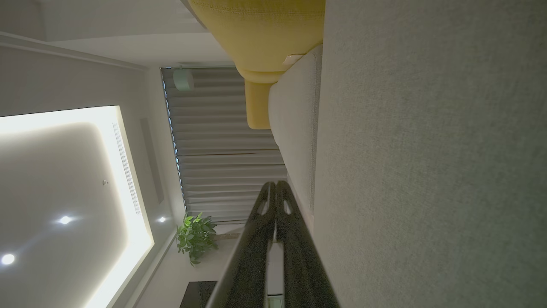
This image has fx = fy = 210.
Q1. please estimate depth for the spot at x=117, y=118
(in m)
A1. 2.704 m.

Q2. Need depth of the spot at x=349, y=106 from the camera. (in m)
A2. 0.251 m.

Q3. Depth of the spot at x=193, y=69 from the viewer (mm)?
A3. 3400 mm.

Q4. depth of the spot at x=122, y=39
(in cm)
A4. 163.1 cm.

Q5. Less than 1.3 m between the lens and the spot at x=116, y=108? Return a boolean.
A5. False

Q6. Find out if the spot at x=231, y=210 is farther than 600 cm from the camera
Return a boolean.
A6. False

